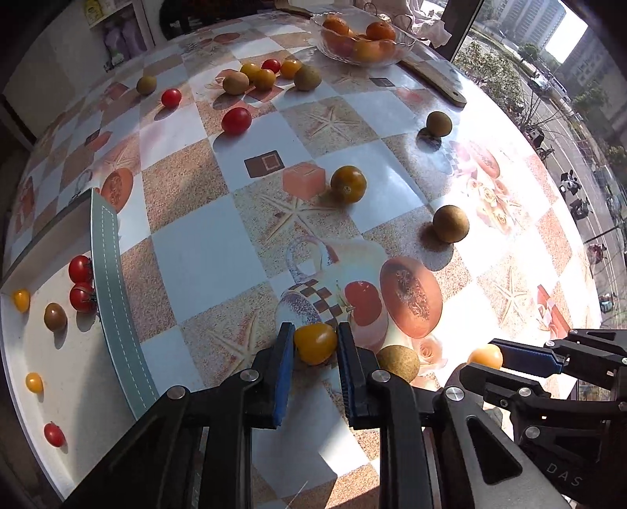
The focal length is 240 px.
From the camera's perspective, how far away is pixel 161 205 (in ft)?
0.48

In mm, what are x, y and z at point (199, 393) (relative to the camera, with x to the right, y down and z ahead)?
(-41, 45, 70)

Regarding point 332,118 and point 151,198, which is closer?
point 151,198

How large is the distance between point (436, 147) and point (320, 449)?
0.25 meters

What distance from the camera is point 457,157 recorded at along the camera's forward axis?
0.18 m

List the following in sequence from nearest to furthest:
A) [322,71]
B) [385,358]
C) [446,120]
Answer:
1. [385,358]
2. [446,120]
3. [322,71]

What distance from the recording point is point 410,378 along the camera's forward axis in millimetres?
111

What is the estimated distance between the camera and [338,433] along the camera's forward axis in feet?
0.39

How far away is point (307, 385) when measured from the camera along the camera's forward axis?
0.409ft

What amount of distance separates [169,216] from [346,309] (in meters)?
0.13

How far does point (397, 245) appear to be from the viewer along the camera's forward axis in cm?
15.0

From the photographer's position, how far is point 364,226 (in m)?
0.15

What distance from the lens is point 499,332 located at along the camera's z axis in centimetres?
14.0

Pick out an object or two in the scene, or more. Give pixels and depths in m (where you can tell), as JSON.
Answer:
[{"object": "wooden board", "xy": [435, 80], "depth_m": 0.206}, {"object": "brown round fruit", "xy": [398, 362], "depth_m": 0.111}, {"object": "yellow tomato", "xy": [316, 343], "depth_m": 0.110}, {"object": "white tray", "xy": [78, 376]}]

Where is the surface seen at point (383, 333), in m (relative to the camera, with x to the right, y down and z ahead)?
(0.040, 0.039, 0.135)

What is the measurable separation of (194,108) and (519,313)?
1.128 ft

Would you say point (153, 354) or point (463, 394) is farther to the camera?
point (153, 354)

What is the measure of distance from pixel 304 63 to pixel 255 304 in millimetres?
263
